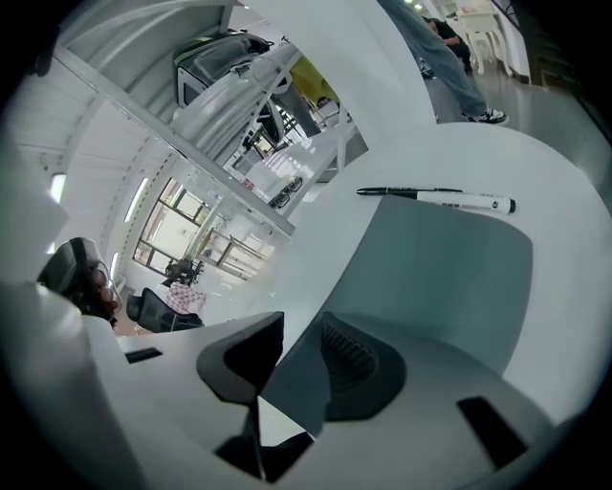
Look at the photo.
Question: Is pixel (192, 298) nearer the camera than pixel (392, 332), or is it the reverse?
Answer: pixel (392, 332)

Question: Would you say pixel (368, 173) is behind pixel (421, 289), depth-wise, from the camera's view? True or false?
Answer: true

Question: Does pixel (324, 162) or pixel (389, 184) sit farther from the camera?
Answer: pixel (324, 162)

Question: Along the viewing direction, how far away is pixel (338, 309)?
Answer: 11.8 centimeters

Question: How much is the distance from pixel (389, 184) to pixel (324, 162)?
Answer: 38.5 centimeters

